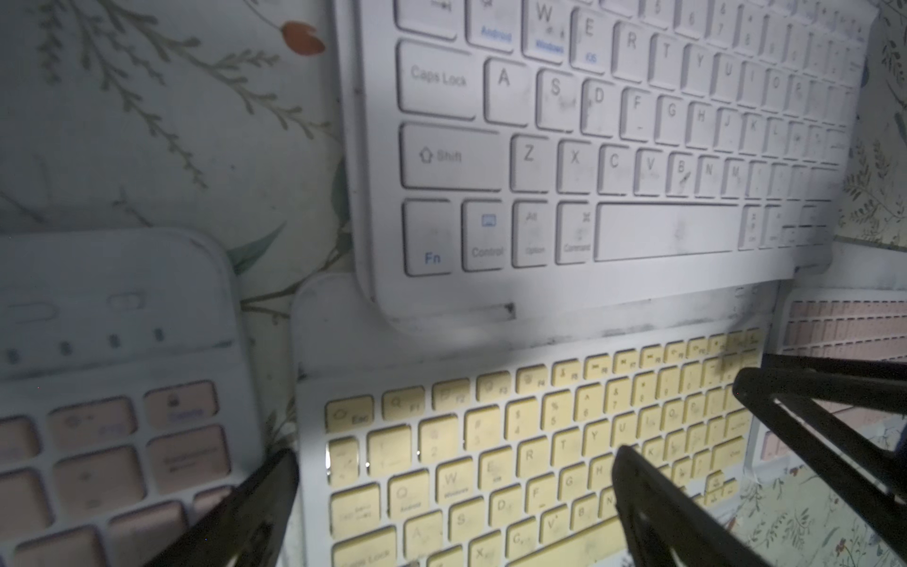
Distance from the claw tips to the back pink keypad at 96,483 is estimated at 9.0 cm.
